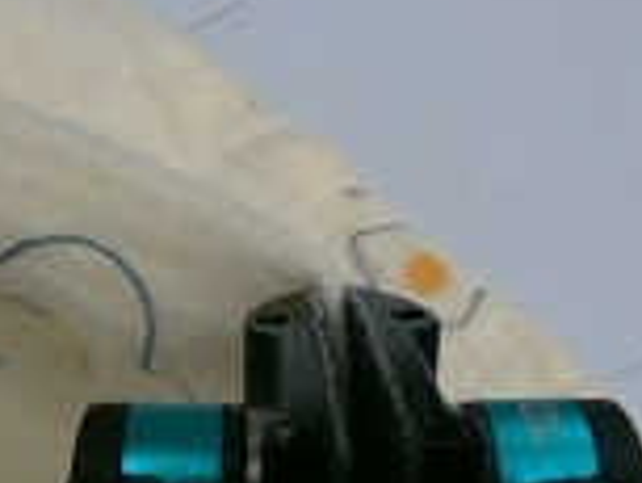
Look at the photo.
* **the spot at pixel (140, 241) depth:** 14 cm
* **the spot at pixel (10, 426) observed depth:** 15 cm
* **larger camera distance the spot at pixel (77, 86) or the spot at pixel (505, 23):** The spot at pixel (505, 23)
